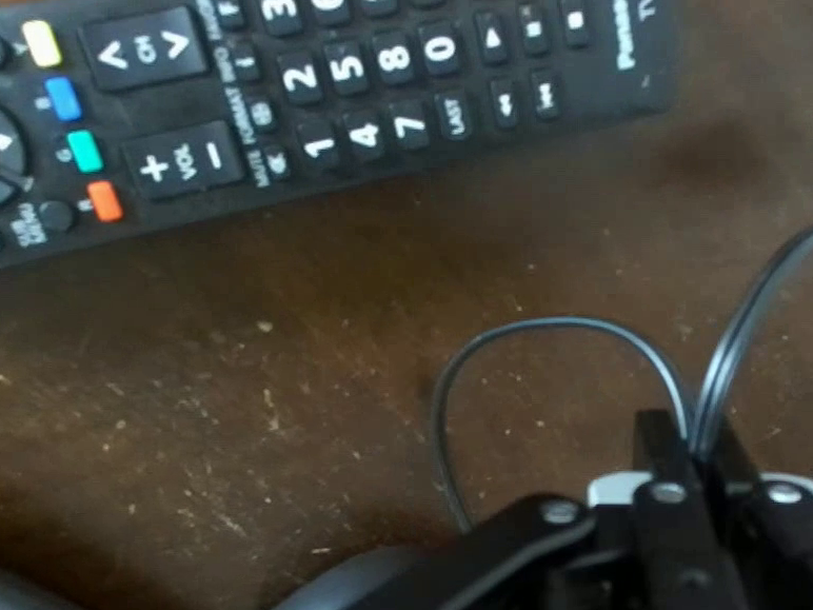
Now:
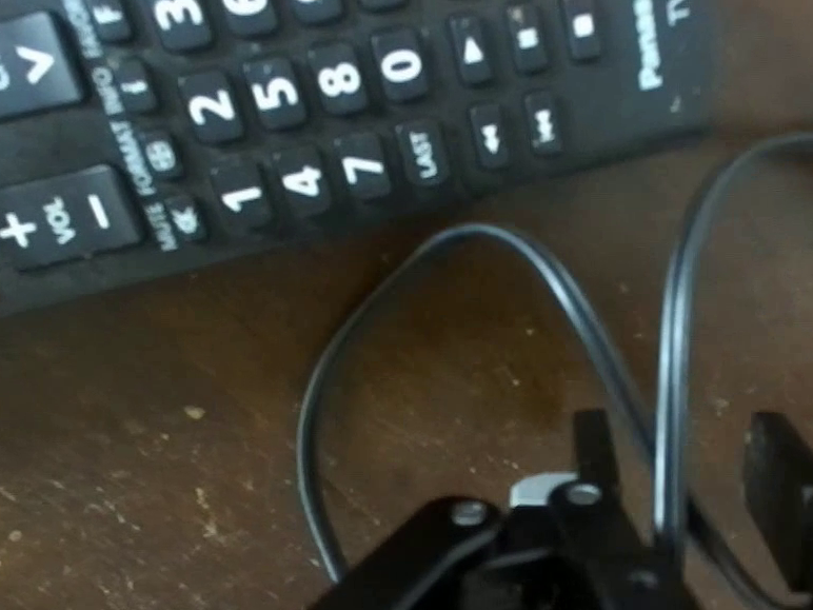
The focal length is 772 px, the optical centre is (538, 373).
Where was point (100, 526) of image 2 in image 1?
[188, 419]
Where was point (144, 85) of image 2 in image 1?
[252, 61]
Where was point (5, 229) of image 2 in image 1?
[146, 167]
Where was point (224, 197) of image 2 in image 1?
[306, 146]
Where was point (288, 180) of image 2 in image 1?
[353, 134]
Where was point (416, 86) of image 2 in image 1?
[450, 64]
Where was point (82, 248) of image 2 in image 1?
[200, 183]
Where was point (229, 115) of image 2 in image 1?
[312, 84]
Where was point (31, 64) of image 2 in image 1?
[171, 44]
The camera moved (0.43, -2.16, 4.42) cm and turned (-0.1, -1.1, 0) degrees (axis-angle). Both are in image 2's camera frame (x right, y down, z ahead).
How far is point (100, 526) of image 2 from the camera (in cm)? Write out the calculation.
Match in image 1: (188, 419)
Lens distortion: small
Corrected for the turn = (188, 419) rotated by (0.1, 1.1, 0) degrees = (206, 417)
Parallax in y = 417 - 526 = -109 px
Pixels from centre = 417 - 373 = 44 px
Depth = (focal length × move down - pixels from centre × move ahead) / parallax = (772 × (-2.16) - 44 × 4.42) / (-109) = (-1667.52 - 194.48) / (-109) = -1862 / (-109) = 17.1 cm
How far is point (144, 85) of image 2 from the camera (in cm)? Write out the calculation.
Match in image 1: (252, 61)
Lens distortion: small
Corrected for the turn = (252, 61) rotated by (0.1, 1.1, 0) degrees = (269, 62)
Parallax in x = 269 - 144 = 125 px
Pixels from centre = 269 - 538 = -269 px
Depth = (focal length × move right - pixels from centre × move ahead) / parallax = (772 × 0.43 - (-269) × 4.42) / 125 = (331.96 - (-1188.98)) / 125 = 1520.94 / 125 = 12.2 cm
